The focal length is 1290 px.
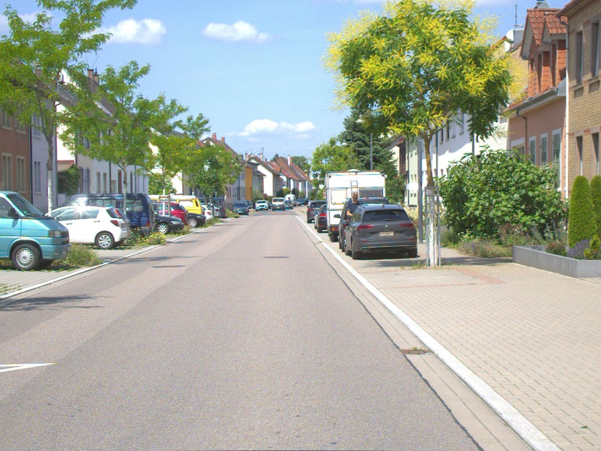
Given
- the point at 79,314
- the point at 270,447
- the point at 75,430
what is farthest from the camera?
the point at 79,314

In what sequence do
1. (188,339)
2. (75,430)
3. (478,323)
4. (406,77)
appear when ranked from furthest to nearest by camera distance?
1. (406,77)
2. (478,323)
3. (188,339)
4. (75,430)

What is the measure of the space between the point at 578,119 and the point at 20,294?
20070mm

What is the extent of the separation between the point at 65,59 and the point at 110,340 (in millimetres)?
17579

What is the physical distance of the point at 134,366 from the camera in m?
12.3

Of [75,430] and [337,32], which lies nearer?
[75,430]

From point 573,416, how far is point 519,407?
545 mm

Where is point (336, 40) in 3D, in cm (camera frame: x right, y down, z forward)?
(81, -407, 2848)

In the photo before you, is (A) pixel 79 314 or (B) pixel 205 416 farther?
(A) pixel 79 314

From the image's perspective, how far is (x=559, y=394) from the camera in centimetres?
1017

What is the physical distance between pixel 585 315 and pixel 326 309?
12.8ft

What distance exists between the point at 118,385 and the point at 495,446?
13.1 ft

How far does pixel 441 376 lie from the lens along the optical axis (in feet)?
37.7

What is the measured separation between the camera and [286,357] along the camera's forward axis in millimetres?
13081

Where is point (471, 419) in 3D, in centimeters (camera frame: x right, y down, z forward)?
(123, 138, 927)

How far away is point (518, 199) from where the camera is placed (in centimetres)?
3824

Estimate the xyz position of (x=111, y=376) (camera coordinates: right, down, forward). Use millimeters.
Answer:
(-1710, 1355, 11616)

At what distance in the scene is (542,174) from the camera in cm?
3869

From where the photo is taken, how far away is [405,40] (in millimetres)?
27912

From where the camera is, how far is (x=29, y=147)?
61447 mm

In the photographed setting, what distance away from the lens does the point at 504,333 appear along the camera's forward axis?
48.8 ft

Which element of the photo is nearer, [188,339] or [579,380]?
[579,380]

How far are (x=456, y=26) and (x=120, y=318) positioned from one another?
12.8 m
